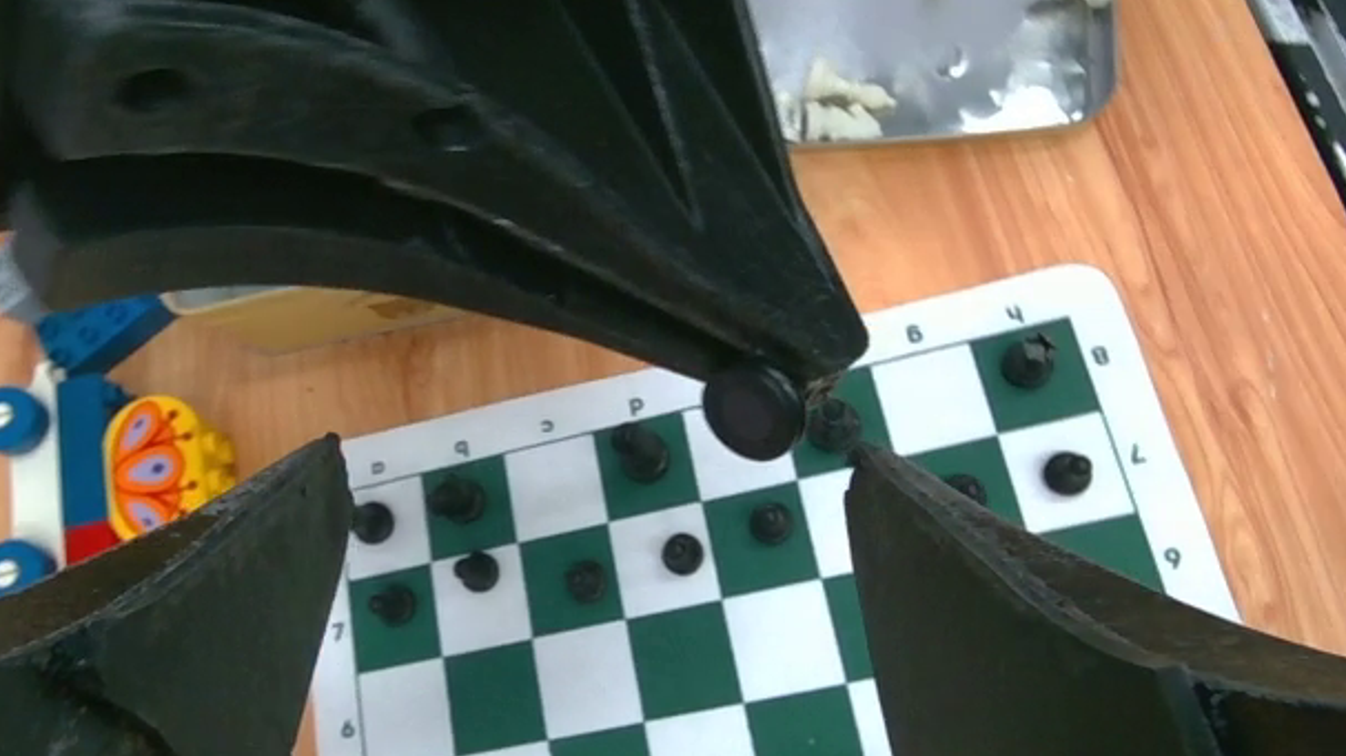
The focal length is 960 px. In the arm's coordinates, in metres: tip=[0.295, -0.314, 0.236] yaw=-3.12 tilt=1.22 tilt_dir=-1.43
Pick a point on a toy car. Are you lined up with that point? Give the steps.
Toy car: pixel (107, 453)
Where the gripper would land if lowered straight down: (769, 578)
Gap right in the image ≈ -0.259 m
Gap up in the image ≈ 0.048 m
Image right, in the arm's axes = (cos(yaw), sin(yaw)) = (cos(-3.12), sin(-3.12)) = (-1.000, -0.022)
Image up, in the arm's axes = (-sin(yaw), cos(yaw)) = (0.022, -1.000)
Move = gap right · image right + gap up · image up = -0.259 · (-1.000, -0.022) + 0.048 · (0.022, -1.000) = (0.260, -0.042) m
New position = tip + move = (0.295, -0.314) + (0.260, -0.042) = (0.555, -0.356) m
Distance to move = √(0.260² + (-0.042)²) = 0.263 m
Lined up (within 0.02 m)? 0.263 ≥ 0.02, so no
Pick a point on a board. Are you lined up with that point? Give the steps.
Board: pixel (626, 741)
Where the gripper would land if lowered straight down: (769, 578)
Gap right in the image ≈ -0.053 m
Gap up in the image ≈ -0.058 m
Image right, in the arm's axes = (cos(yaw), sin(yaw)) = (cos(-3.12), sin(-3.12)) = (-1.000, -0.022)
Image up, in the arm's axes = (-sin(yaw), cos(yaw)) = (0.022, -1.000)
Move = gap right · image right + gap up · image up = -0.053 · (-1.000, -0.022) + (-0.058) · (0.022, -1.000) = (0.052, 0.059) m
New position = tip + move = (0.295, -0.314) + (0.052, 0.059) = (0.347, -0.255) m
Distance to move = √(0.052² + 0.059²) = 0.079 m
Lined up (within 0.02 m)? 0.079 ≥ 0.02, so no
